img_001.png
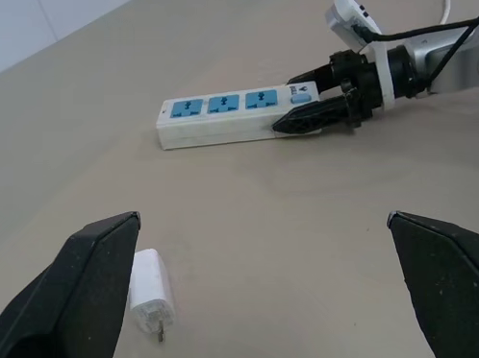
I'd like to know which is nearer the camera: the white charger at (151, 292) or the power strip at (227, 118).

The white charger

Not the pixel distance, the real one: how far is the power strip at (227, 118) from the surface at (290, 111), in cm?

6.4 centimeters

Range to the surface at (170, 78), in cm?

53.3 centimeters

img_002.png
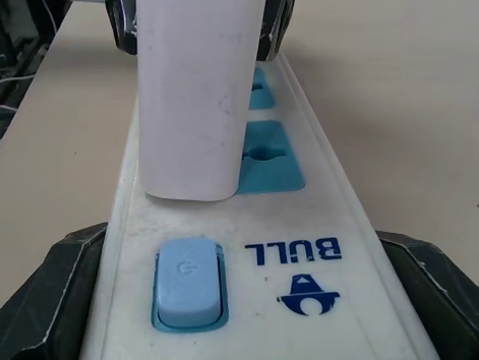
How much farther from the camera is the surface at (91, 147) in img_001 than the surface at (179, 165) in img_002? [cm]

35.2 centimeters

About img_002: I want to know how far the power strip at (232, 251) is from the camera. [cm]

7.8 centimeters

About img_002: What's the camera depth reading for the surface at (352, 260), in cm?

7.6 centimeters

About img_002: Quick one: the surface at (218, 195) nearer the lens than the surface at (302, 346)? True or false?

False

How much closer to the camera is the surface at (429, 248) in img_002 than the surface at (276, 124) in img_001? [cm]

30.1 centimeters

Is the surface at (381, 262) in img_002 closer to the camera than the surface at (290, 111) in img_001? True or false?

True

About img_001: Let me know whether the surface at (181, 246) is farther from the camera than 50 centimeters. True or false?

False

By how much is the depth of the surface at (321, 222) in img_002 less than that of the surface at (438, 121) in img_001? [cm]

30.0 centimeters

